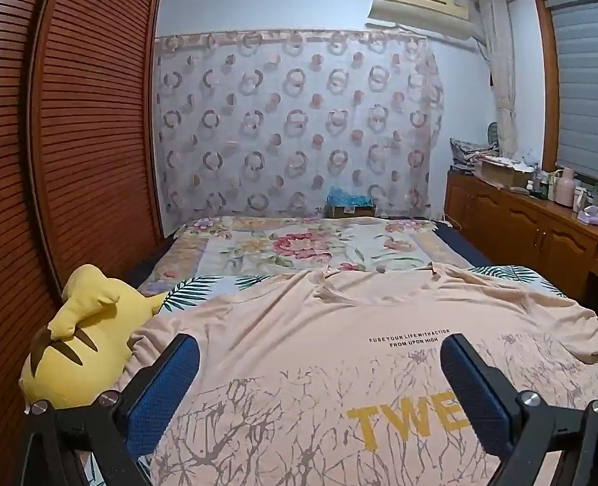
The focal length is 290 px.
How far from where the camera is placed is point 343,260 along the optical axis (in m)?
1.101

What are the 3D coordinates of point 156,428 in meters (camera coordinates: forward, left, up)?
(0.068, 0.045, -0.056)

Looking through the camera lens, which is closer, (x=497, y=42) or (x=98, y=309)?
(x=98, y=309)

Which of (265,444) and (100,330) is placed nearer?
(265,444)

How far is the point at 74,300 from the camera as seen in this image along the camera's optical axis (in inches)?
17.05

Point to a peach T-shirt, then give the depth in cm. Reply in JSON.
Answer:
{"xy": [326, 364], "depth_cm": 27.1}

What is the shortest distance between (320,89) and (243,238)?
129.6 centimetres

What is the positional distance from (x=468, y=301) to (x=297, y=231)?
3.538 feet

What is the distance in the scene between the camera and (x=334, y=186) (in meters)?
2.172

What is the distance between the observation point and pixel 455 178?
2044mm

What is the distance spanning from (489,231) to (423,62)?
1.388 metres

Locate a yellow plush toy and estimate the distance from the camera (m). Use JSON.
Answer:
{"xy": [77, 341], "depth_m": 0.400}

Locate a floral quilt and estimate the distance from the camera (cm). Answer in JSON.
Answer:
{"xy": [307, 247], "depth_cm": 123.6}

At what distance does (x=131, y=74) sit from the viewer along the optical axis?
86.4 cm

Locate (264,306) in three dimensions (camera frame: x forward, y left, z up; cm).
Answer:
(35.8, 4.4, -7.9)

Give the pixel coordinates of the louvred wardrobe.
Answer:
(21, 176)

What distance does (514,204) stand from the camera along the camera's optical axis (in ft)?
4.543

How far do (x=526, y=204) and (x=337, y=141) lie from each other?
4.516ft

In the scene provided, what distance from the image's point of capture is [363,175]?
214.1 cm

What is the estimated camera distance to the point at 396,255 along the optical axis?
114.0 cm

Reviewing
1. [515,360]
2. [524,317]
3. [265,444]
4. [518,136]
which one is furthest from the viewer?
[518,136]
